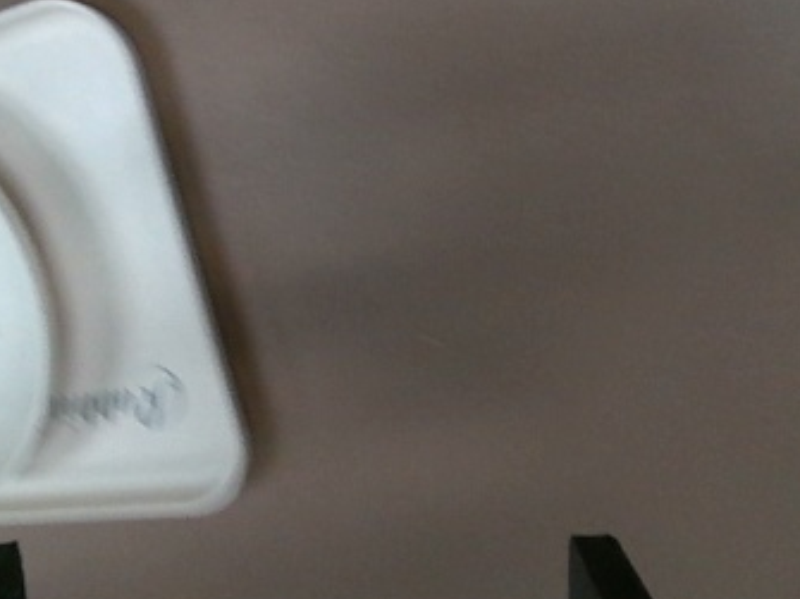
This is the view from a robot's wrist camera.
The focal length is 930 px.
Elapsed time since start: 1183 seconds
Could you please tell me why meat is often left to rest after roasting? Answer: Resting helps the meat keep more of its juices when it is sliced.
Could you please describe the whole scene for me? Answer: A white object with rounded corners, a raised round part and some blurry dark lettering is partly in view on the left. It rests on a plain brownish-grey surface that is otherwise mostly empty. Dark gripper tips show at the bottom edge, and the picture is rather blurry.
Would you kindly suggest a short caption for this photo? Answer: Pale object on a plain surface
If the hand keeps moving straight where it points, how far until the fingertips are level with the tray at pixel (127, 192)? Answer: 21.7cm along the approach axis.
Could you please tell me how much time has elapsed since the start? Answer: 1183 seconds
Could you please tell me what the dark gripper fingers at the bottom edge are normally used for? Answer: Grasping and holding objects
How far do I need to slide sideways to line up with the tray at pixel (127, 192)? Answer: 8.1cm to the left or so.
